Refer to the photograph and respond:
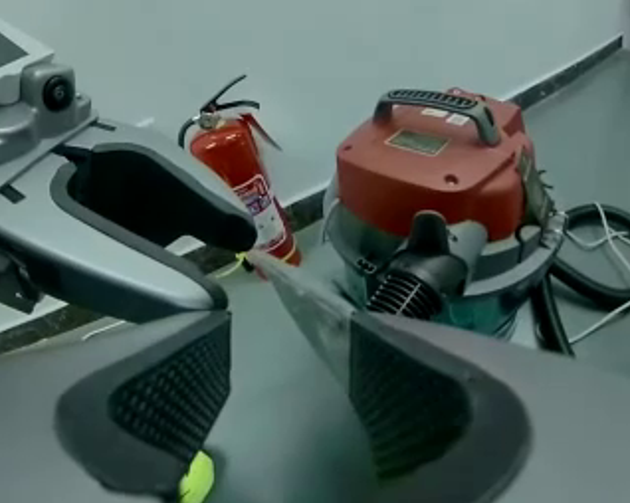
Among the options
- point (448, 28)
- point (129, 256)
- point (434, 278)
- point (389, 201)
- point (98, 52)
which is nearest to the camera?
point (129, 256)

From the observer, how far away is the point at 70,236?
8.3cm

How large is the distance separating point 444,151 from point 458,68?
70.8cm

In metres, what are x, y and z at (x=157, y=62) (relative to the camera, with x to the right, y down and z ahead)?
(-0.308, -0.356, 0.448)

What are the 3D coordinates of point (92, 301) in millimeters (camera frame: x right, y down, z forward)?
(-77, 22, 92)

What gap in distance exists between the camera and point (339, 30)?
0.544m

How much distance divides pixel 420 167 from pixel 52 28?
0.669 meters

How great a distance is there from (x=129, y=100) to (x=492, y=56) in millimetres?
1065

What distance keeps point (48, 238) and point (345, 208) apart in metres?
0.295

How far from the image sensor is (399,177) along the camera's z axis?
10.17 inches

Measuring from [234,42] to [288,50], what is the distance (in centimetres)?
12.0

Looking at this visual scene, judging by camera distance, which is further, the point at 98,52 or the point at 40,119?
the point at 98,52

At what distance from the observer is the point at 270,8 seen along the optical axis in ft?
1.514

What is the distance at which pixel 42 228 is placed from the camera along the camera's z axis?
7.9cm

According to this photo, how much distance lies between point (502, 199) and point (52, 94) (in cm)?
33.7

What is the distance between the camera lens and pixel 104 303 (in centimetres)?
9.2

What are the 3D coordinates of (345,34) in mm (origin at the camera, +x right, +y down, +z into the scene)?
(82, -484, 556)

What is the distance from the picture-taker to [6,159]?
0.267ft

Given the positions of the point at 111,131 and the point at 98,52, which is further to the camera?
the point at 98,52

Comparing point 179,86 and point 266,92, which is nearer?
point 179,86

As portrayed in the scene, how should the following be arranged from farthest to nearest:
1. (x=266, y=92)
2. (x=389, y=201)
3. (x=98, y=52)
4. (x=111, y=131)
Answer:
(x=266, y=92), (x=98, y=52), (x=389, y=201), (x=111, y=131)

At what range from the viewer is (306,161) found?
2.404ft

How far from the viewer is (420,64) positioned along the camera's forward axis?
2.239 feet
